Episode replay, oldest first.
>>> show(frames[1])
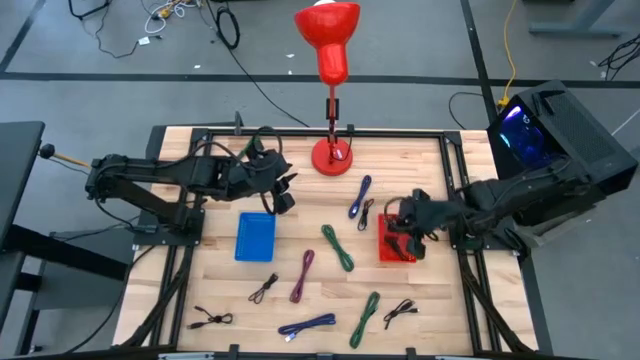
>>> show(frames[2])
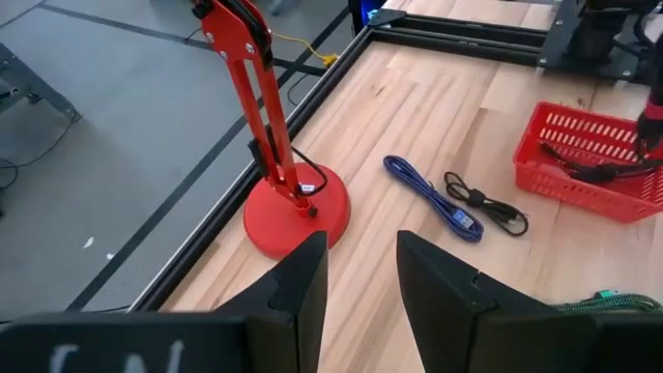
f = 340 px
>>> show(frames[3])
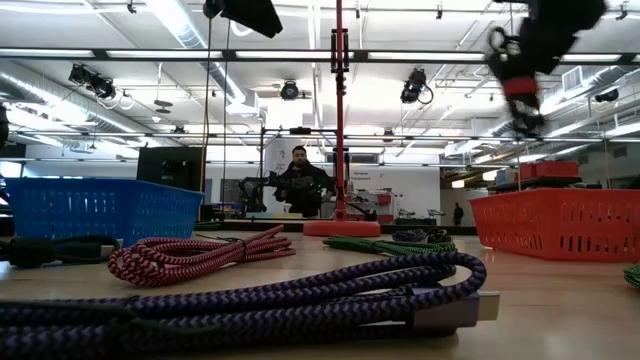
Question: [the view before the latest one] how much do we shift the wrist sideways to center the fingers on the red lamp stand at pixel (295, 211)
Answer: 2.4 inches left

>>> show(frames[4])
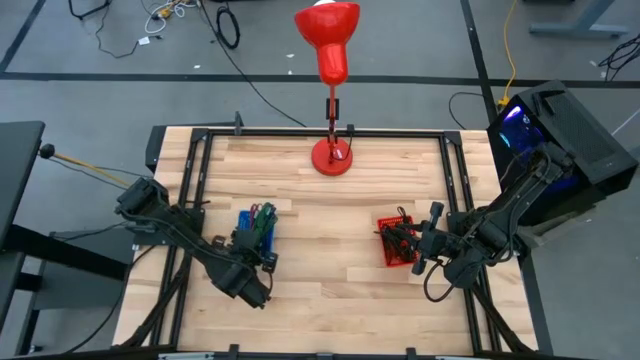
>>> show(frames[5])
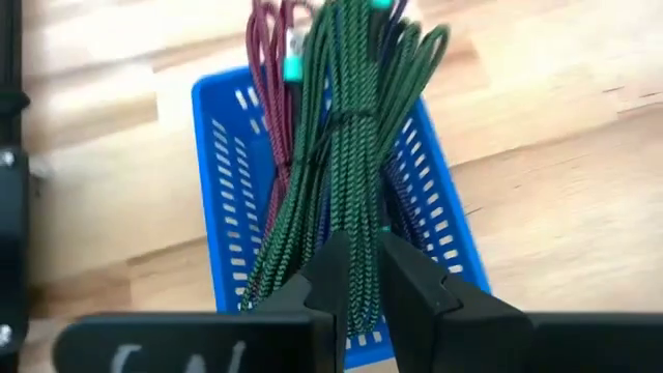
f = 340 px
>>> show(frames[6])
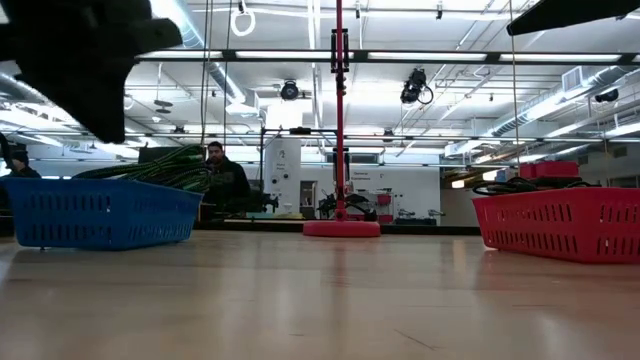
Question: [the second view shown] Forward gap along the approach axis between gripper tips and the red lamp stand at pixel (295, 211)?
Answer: 12.2 inches

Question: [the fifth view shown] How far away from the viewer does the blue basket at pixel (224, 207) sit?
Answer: 6.6 inches

